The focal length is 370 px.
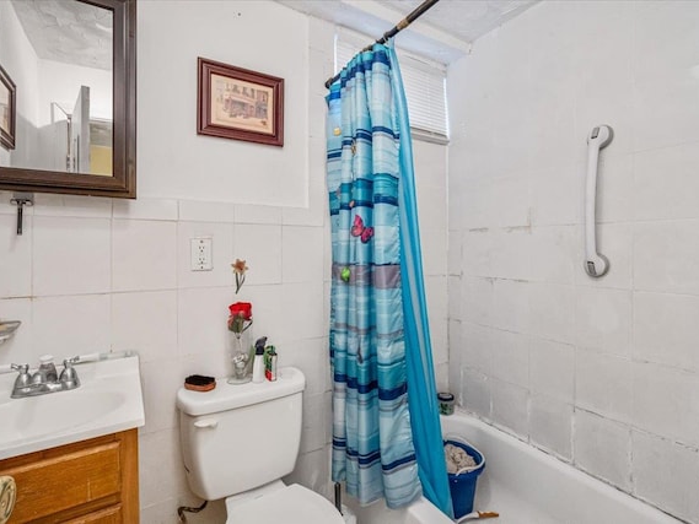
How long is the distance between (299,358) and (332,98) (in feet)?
3.71

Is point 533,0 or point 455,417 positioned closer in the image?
point 533,0

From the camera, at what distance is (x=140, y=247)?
130 centimetres

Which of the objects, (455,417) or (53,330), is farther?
(455,417)

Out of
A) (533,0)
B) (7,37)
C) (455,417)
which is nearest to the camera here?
(7,37)

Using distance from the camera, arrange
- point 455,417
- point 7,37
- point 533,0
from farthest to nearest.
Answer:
point 455,417, point 533,0, point 7,37

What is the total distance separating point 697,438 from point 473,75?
1.74 metres

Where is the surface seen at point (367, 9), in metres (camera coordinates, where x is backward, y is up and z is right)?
(-1.58, 1.08, 0.08)

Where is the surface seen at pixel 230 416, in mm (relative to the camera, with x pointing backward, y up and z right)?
(-1236, -511, -393)

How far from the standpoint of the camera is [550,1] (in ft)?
4.93

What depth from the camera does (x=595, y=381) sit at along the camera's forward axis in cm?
135

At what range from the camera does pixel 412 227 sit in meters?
1.30

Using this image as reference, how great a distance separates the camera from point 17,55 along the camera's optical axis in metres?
1.13

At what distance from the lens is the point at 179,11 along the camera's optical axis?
1378 millimetres

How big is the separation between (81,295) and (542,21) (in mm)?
2048

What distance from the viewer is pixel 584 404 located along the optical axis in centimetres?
139

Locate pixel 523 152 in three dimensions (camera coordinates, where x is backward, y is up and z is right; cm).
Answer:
(-161, 48, 77)

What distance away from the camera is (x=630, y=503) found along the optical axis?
1.21 meters

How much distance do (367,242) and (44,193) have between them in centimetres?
103

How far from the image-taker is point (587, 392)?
1377 millimetres

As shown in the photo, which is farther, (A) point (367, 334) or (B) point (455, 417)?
(B) point (455, 417)

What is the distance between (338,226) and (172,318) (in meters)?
0.72

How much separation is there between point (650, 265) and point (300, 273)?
127 centimetres
